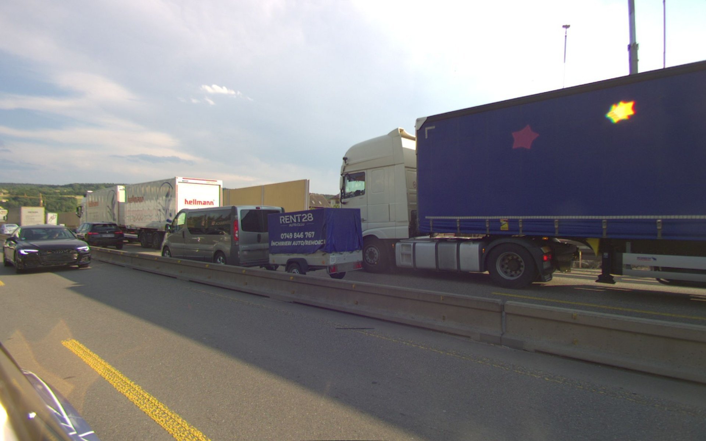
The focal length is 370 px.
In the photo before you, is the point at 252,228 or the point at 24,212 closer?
the point at 252,228

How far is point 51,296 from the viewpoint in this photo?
7.52 metres

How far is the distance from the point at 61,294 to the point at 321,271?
544cm

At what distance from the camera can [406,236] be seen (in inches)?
378

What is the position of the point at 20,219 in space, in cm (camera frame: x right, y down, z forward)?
(-4462, -2, 5006)

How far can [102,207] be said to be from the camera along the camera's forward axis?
86.9 ft

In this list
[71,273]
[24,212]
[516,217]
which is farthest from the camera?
[24,212]

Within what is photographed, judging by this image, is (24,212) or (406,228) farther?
(24,212)

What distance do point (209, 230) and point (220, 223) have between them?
0.60m

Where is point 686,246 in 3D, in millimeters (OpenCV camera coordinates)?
(5811, 447, 6295)

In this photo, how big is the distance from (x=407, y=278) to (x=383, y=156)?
327cm

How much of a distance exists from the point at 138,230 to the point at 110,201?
5279 mm

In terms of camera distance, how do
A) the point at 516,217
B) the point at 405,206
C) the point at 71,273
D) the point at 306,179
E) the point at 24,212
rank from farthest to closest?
the point at 24,212
the point at 306,179
the point at 71,273
the point at 405,206
the point at 516,217

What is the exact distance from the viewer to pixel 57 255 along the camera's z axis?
478 inches

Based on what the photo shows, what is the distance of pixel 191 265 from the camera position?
30.0ft

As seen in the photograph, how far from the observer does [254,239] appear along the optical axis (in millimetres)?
9228

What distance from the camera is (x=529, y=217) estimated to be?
25.0 feet

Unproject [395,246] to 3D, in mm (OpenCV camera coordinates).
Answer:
(1292, 705, 9811)

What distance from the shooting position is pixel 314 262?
25.3ft

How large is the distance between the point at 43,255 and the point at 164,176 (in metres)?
8.14

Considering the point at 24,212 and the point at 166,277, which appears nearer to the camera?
the point at 166,277

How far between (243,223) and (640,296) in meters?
8.41

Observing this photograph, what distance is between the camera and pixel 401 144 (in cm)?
969
